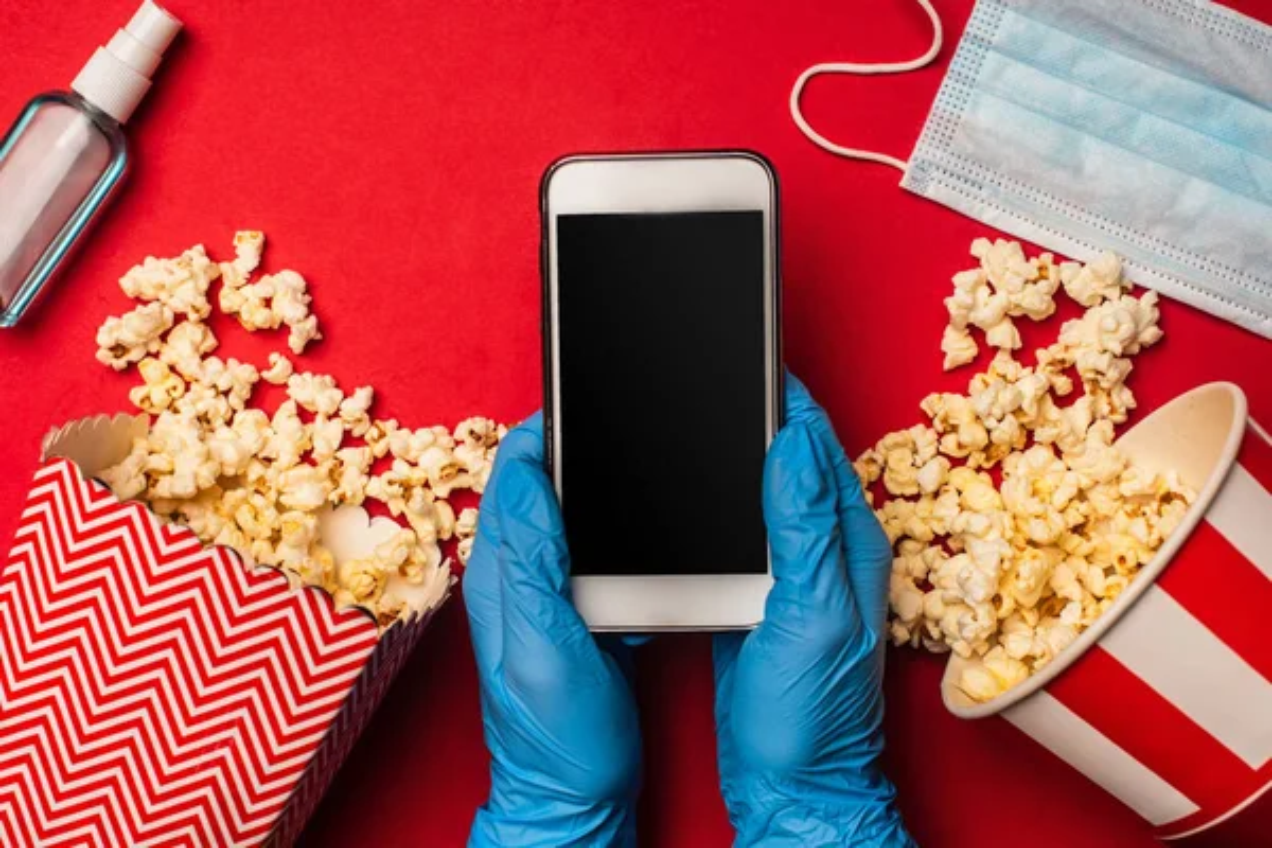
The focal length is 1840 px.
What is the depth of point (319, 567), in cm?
59.3
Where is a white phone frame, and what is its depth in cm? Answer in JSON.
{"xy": [662, 198], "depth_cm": 54.9}
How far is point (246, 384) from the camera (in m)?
0.611
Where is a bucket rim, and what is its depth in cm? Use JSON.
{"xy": [1145, 569], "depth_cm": 52.1}
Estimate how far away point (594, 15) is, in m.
0.624
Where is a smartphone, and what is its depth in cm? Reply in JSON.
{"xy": [664, 384], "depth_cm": 56.1}
